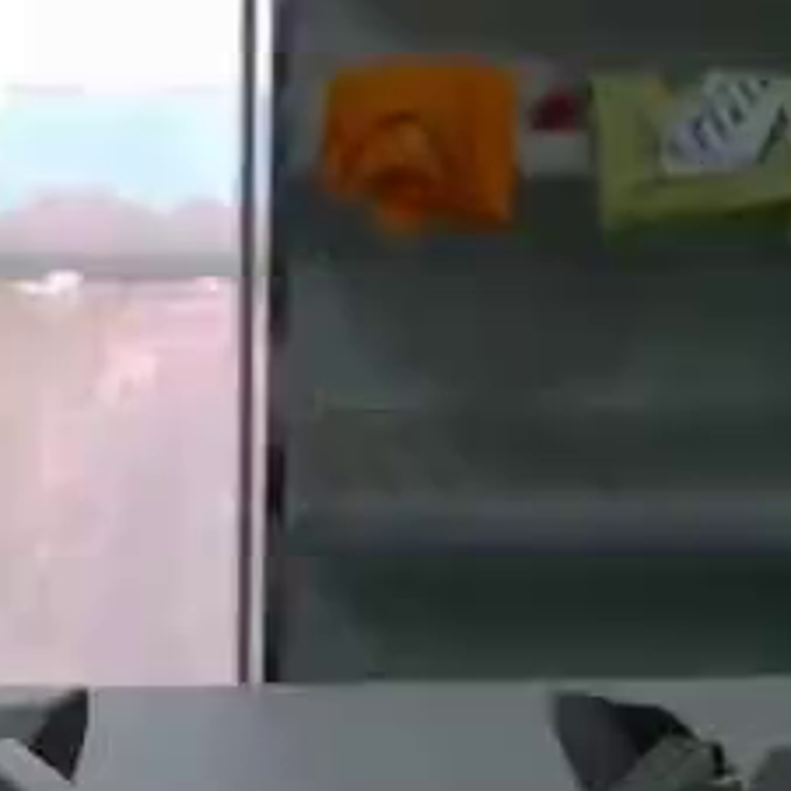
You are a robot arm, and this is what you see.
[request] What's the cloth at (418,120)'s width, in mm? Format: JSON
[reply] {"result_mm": 179}
